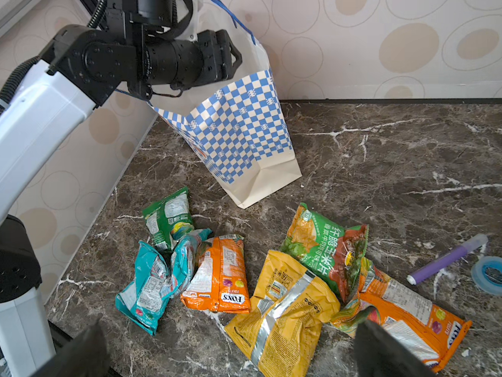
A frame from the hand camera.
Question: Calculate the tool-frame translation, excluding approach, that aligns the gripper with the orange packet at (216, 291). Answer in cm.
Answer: 3.1 cm left, 28.1 cm down

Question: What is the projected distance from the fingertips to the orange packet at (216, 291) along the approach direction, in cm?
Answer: 28.5 cm

